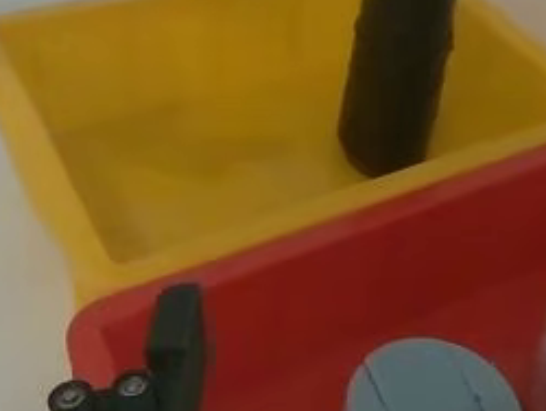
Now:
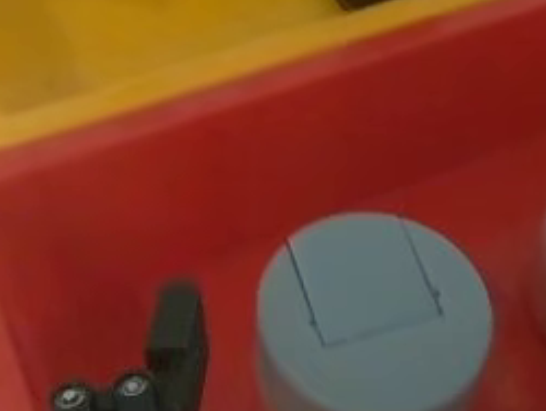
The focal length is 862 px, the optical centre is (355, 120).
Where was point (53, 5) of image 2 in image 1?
[107, 164]
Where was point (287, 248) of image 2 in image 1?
[364, 367]
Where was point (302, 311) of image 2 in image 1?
out of view
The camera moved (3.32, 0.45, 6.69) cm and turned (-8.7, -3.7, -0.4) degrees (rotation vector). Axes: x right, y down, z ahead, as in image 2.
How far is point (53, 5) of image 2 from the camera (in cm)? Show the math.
In image 1: (107, 164)
Lens distortion: small
Without the rotation = (107, 164) rotated by (8.7, 3.7, 0.4) degrees = (166, 32)
Disparity in x = 166 - 53 = 113 px
Pixels from centre = 166 - 355 = -189 px
Depth = (focal length × move right - pixels from centre × move ahead) / disparity = (862 × 3.32 - (-189) × 6.69) / 113 = (2861.84 - (-1264.41)) / 113 = 4126.25 / 113 = 36.5 cm
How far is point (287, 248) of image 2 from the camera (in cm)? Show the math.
In image 1: (364, 367)
Lens distortion: small
Without the rotation = (364, 367) rotated by (8.7, 3.7, 0.4) degrees = (418, 231)
Disparity in x = 418 - 287 = 131 px
Pixels from centre = 418 - 355 = 63 px
Depth = (focal length × move right - pixels from centre × move ahead) / disparity = (862 × 3.32 - 63 × 6.69) / 131 = (2861.84 - 421.47) / 131 = 2440.37 / 131 = 18.6 cm
